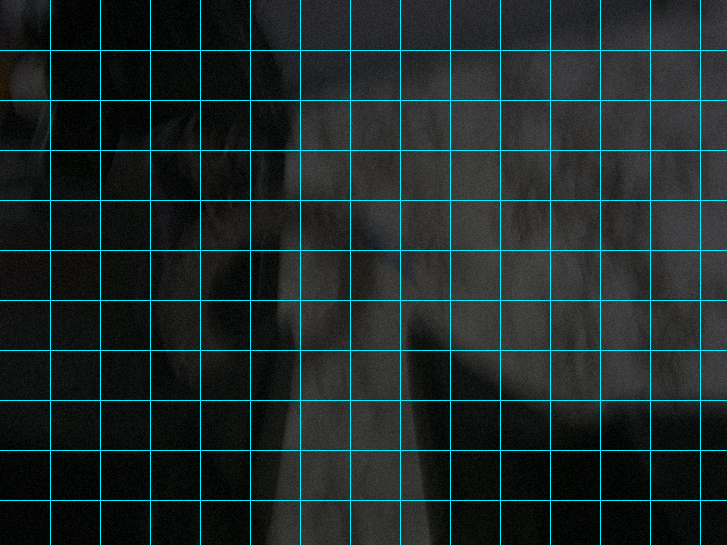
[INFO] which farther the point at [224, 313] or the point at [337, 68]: point at [337, 68]
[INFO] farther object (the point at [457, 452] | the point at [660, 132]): point at [660, 132]
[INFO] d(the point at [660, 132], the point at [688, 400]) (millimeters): 337
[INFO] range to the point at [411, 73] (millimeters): 719
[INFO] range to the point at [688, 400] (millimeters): 383
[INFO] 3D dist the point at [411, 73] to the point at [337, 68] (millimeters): 130
